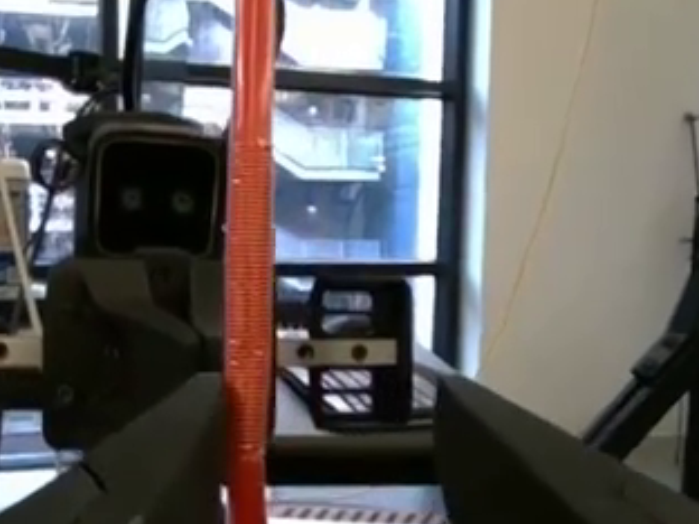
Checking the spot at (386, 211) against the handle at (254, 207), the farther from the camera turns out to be the spot at (386, 211).
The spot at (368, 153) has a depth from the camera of 10.2 ft.
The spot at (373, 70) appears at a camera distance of 10.0 ft.
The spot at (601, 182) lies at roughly 10.1 ft from the camera.
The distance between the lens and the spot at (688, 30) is 10.1 ft.
